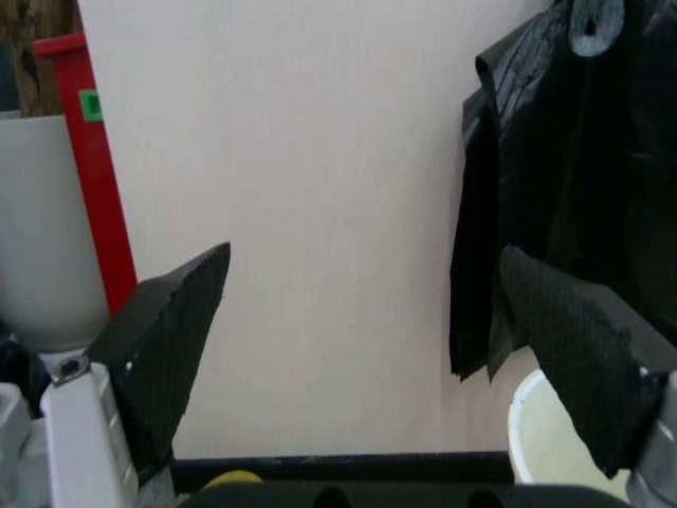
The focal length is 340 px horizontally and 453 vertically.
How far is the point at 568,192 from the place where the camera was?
0.421 metres

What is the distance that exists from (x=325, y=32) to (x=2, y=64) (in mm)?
863

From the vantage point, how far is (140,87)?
437 mm

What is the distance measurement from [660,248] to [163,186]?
644 millimetres

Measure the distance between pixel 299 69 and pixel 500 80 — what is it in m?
0.233

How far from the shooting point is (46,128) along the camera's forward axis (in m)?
0.649

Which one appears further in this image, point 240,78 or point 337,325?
point 337,325

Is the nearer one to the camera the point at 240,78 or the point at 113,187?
the point at 240,78

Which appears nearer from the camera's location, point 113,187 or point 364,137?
point 364,137

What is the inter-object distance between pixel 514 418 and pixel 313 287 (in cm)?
28.5

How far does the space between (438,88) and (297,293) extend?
28.7cm

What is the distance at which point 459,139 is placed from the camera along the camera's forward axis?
0.448 metres

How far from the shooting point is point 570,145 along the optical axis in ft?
1.323

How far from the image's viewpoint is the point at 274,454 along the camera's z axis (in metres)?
0.604

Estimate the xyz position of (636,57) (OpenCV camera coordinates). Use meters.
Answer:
(0.325, -0.164, 0.374)

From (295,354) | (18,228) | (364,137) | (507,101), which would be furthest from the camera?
(18,228)

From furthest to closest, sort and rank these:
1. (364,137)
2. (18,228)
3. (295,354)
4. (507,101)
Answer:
(18,228), (295,354), (364,137), (507,101)

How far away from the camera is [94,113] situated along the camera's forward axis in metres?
0.593

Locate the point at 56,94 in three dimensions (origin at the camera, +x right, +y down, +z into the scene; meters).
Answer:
(-0.625, -0.269, 0.745)

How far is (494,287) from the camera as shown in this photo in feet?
1.423

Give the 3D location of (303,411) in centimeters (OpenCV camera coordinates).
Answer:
(-6.0, 19.4, 57.5)

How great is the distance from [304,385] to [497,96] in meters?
0.414

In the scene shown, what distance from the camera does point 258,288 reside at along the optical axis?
513 millimetres
